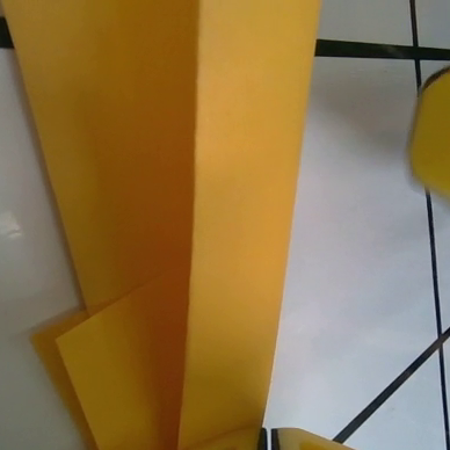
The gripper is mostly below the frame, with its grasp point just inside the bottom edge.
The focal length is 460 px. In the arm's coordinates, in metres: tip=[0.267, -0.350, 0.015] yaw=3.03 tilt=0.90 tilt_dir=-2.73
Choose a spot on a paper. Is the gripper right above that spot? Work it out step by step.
Paper: pixel (198, 210)
Where the gripper would land: (242, 437)
Error right in the picture ≈ -0.022 m
Error up in the picture ≈ 0.046 m
Picture right, in the arm's axes = (cos(yaw), sin(yaw)) = (cos(3.03), sin(3.03)) = (-0.994, 0.111)
Picture up, in the arm's axes = (-sin(yaw), cos(yaw)) = (-0.111, -0.994)
Move = error right × picture right + error up × picture up = -0.022 × (-0.994, 0.111) + 0.046 × (-0.111, -0.994) = (0.017, -0.048) m
Goal = tip + move = (0.267, -0.350) + (0.017, -0.048) = (0.284, -0.398) m
Length of the move = √(0.017² + (-0.048)²) = 0.051 m
Lined up (within 0.02 m)? 0.051 ≥ 0.02, so no
